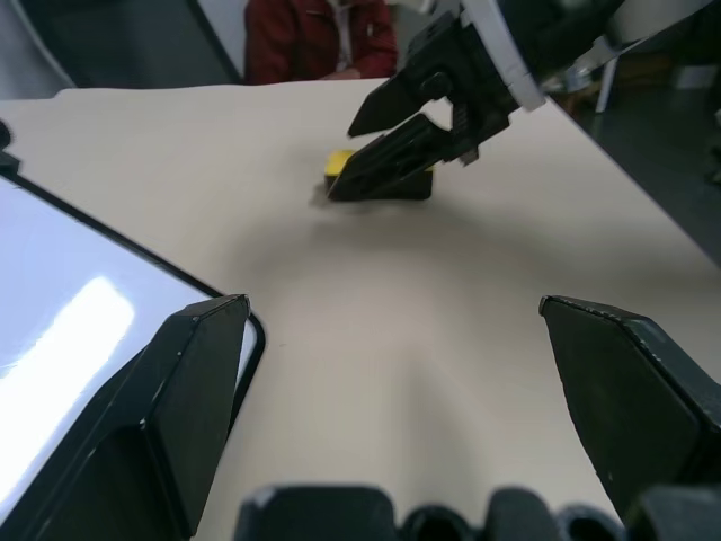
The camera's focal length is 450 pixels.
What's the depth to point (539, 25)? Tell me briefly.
Around 7.2 inches.

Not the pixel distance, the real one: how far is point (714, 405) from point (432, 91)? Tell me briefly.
I get 7.2 inches.

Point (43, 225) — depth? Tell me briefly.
Maybe 6.0 inches.

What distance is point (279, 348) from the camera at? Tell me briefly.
It's roughly 7.0 inches from the lens.

